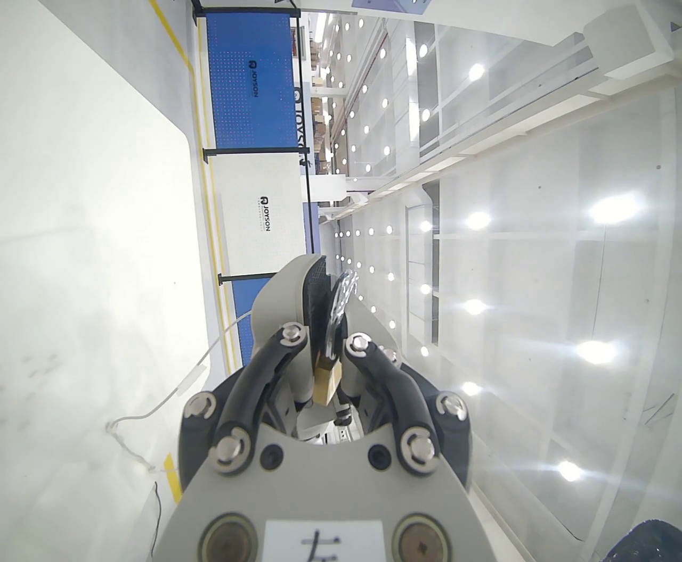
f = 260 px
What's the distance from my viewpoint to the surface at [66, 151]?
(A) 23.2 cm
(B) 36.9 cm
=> A
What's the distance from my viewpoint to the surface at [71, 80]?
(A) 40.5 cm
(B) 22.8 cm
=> B
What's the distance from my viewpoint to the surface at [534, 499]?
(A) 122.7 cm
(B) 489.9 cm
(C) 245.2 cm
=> B
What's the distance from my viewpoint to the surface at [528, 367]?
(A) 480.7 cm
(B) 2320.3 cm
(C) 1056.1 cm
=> A
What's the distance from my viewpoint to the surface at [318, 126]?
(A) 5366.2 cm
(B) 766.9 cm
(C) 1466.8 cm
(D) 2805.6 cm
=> B
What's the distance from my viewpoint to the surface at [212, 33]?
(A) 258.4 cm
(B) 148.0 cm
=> A
